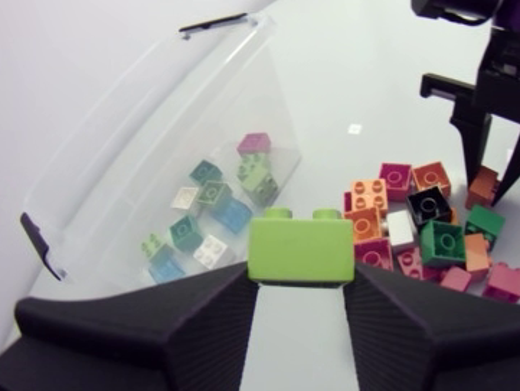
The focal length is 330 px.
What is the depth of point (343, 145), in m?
0.390
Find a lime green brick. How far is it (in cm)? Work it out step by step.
Location: (301, 247)
Endpoints: (248, 246), (353, 249)
Apparent size = sqrt((353 - 248)^2 + (249 - 246)^2) = 105 px
Physical size: about 3.0 cm
Distance from the camera = focal length * physical size / apparent size = 330 * 3.0 / 105 = 9.4 cm
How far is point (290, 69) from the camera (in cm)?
54.1
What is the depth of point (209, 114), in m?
0.244
